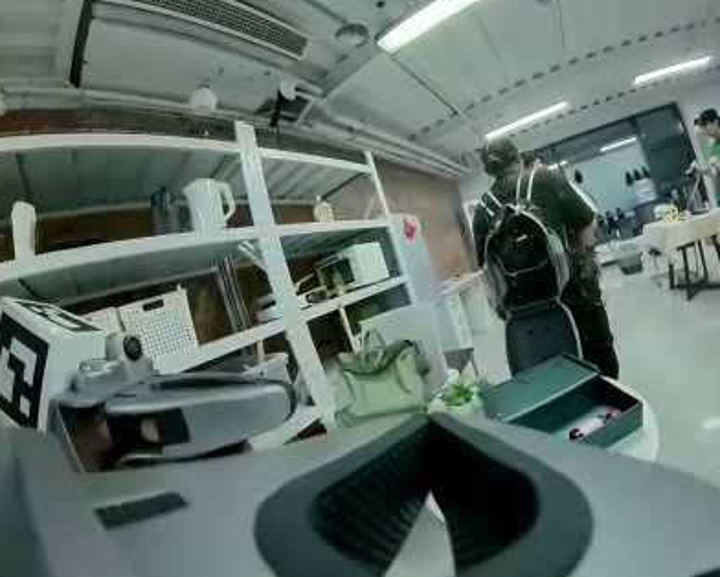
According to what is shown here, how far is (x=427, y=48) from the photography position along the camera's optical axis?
188.3 centimetres

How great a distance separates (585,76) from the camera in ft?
6.736

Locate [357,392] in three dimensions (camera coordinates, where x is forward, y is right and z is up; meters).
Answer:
(1.257, -0.023, -0.477)

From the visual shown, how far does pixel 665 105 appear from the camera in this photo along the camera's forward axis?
6.559 ft

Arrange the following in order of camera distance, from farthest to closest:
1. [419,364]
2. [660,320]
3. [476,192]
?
1. [476,192]
2. [660,320]
3. [419,364]

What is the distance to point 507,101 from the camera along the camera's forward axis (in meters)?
2.666

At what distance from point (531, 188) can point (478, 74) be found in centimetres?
236.9

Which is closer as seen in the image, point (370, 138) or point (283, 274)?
point (283, 274)

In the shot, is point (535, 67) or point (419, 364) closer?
point (419, 364)

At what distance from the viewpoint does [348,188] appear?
8.884ft

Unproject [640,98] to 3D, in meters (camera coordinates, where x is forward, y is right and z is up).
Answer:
(2.230, 3.992, 2.894)

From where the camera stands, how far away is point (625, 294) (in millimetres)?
2136

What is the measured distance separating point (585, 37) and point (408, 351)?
348.5cm

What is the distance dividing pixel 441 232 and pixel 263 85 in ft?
9.798

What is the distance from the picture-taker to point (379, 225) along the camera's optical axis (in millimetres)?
1843

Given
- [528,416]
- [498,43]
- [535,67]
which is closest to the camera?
[528,416]

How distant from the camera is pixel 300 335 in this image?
1257mm

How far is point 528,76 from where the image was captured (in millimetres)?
2344

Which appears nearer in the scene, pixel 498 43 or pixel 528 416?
pixel 528 416

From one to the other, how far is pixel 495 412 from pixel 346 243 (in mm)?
1847

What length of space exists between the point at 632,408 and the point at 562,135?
475.3 centimetres

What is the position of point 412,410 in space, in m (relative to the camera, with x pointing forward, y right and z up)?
(1.087, 0.200, -0.509)

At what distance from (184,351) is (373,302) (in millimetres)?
1316
